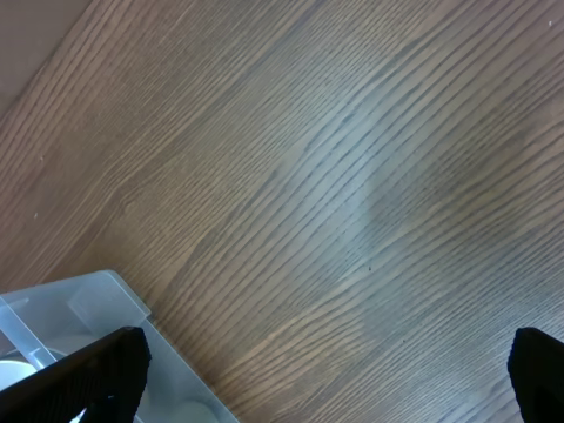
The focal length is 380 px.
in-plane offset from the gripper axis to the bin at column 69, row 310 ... left by 9 inches and down by 6 inches
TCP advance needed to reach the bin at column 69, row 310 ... 8 inches
